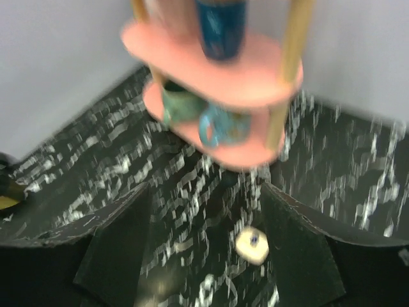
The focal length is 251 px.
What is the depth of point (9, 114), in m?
0.581
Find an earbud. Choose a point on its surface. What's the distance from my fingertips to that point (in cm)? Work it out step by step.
Where the fingertips would meet: pixel (204, 188), depth ≈ 14.9 cm
Earbud: pixel (252, 246), depth ≈ 41.5 cm
Ahead = object depth - fingertip depth = 41.5 - 14.9 = 26.6 cm
Right of the fingertips ≈ 7.8 cm
Down from the fingertips ≈ 13.1 cm
Total distance = √(ahead² + right² + down²) = √(26.6² + 7.8² + 13.1²) = 30.7 cm
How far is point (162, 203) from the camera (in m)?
0.504
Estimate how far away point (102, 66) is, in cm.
73.1
